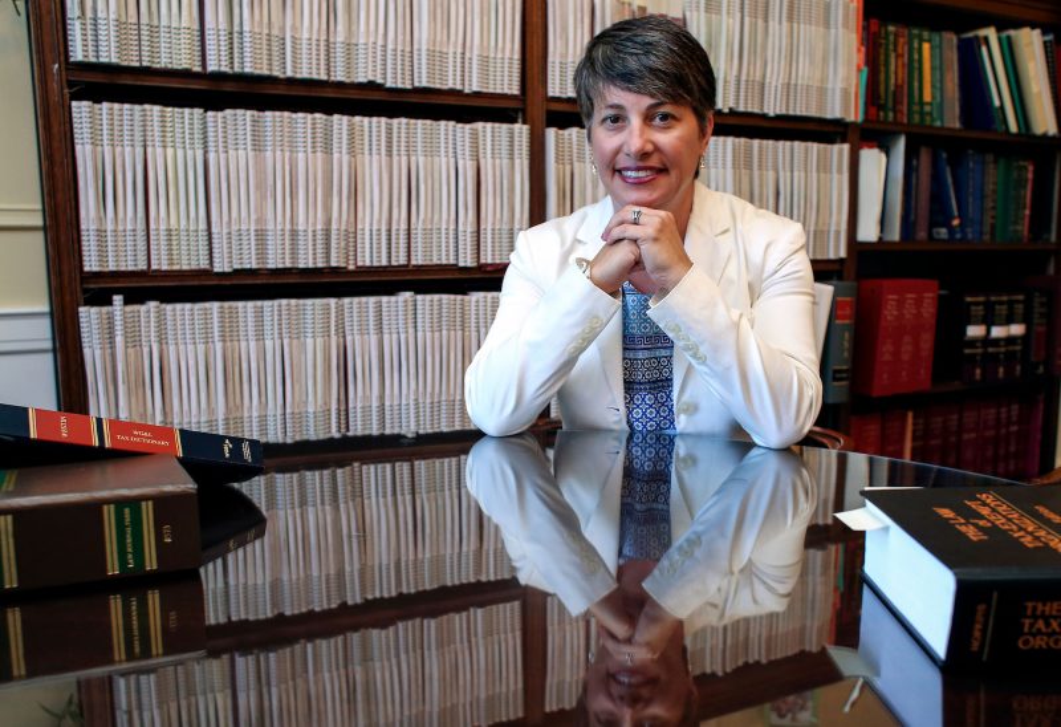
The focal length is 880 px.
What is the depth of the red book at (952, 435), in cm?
349.8
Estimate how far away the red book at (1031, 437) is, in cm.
372.9
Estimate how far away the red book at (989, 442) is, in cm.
361.3
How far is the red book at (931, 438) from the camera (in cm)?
344.3
